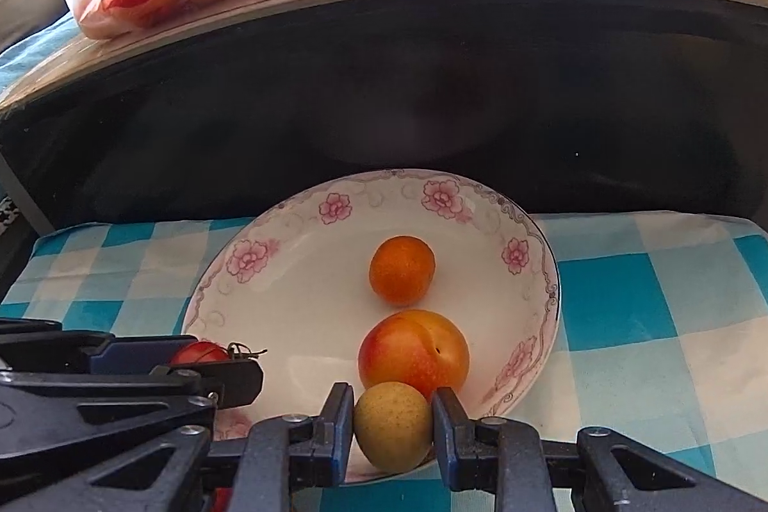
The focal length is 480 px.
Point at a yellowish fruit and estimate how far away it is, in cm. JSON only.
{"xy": [393, 433], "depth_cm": 12.1}
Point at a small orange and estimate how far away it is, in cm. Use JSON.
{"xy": [402, 268], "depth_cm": 22.1}
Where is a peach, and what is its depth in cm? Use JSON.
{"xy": [414, 354], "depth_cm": 17.4}
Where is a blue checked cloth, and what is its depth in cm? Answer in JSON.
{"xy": [672, 303], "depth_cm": 20.9}
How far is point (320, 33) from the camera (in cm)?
20.8
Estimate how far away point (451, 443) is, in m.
0.10
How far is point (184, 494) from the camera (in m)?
0.07
